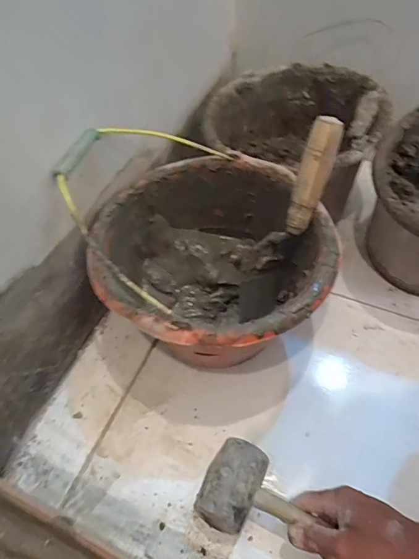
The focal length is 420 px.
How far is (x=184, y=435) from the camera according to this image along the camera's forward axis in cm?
56.2

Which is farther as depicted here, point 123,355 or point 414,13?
point 414,13

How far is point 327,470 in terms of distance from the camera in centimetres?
53.6

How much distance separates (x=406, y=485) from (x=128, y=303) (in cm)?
40.3

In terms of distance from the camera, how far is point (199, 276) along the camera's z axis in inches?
24.55

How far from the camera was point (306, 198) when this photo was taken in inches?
19.81

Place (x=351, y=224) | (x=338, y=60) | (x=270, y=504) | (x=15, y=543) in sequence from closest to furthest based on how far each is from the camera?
(x=15, y=543) < (x=270, y=504) < (x=351, y=224) < (x=338, y=60)

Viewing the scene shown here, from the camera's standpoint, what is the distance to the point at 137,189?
56.5cm

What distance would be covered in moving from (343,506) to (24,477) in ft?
1.277

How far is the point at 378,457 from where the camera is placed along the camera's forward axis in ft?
1.773

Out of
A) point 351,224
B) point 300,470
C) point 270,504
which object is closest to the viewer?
point 270,504

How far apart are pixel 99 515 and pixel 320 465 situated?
11.01 inches

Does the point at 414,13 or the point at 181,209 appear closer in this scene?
the point at 181,209

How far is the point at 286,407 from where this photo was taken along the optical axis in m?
0.582

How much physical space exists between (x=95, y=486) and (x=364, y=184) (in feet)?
2.096

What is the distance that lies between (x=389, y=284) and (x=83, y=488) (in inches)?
21.09

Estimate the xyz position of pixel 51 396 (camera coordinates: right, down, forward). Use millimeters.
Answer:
(-224, 165, 600)

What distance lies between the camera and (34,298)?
0.503m

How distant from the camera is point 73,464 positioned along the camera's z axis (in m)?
0.548

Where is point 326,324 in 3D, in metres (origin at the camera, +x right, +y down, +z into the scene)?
(0.179, 0.070, 0.649)

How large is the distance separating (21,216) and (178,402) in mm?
316

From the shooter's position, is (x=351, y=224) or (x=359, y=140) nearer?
(x=359, y=140)

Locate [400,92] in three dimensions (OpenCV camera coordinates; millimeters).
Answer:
(409, -400, 907)
